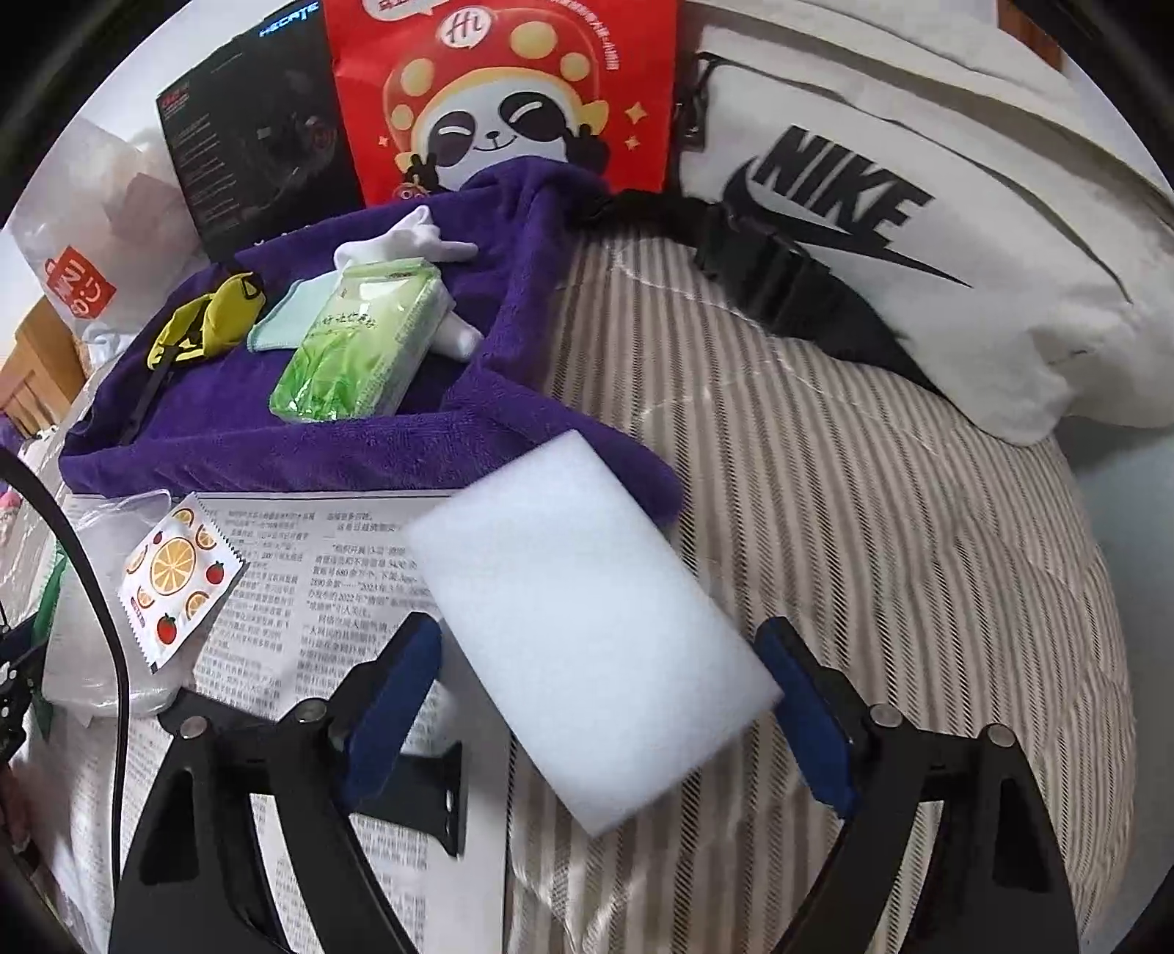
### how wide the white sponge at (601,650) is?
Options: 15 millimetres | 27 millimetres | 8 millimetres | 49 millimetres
49 millimetres

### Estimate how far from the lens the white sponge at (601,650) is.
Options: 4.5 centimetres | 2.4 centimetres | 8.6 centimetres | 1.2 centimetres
8.6 centimetres

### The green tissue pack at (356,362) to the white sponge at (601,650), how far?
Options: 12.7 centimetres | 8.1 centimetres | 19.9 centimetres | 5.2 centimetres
12.7 centimetres

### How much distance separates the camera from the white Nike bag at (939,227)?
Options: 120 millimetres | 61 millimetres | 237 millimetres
120 millimetres

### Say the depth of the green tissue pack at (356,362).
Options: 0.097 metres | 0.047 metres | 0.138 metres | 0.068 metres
0.138 metres

